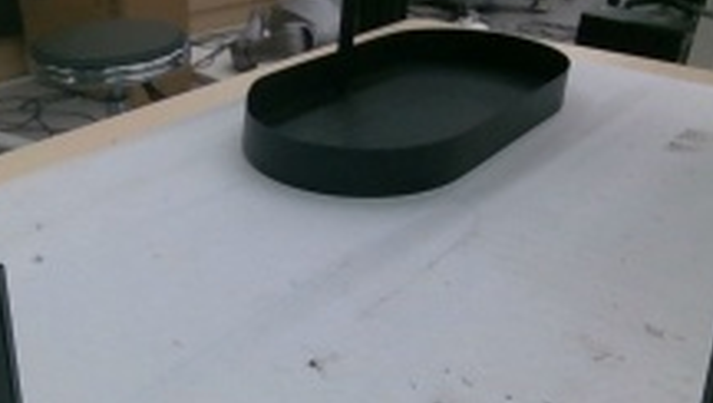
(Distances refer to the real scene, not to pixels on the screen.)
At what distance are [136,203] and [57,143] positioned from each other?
161 millimetres

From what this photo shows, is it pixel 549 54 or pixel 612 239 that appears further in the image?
pixel 549 54

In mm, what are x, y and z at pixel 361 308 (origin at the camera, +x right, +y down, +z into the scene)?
(2, 48, 316)

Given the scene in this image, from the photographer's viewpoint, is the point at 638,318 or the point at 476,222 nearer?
the point at 638,318

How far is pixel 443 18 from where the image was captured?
11.589ft

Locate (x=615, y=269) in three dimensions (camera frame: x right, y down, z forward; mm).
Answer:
(124, 33, 358)

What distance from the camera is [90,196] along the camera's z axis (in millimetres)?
401

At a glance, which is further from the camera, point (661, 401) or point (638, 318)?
point (638, 318)

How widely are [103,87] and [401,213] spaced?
3.461 ft

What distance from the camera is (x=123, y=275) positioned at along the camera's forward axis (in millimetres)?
329

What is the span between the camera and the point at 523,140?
50.0 centimetres

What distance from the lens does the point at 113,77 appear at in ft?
4.264

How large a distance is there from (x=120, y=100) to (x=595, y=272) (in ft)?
4.167

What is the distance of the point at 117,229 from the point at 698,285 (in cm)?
28.6

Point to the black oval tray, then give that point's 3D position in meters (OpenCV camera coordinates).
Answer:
[407, 110], at (0.036, -0.066, 0.542)

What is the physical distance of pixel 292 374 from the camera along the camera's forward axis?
27.4 centimetres

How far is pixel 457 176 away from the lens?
0.438 m

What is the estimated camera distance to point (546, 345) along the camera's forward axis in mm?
300
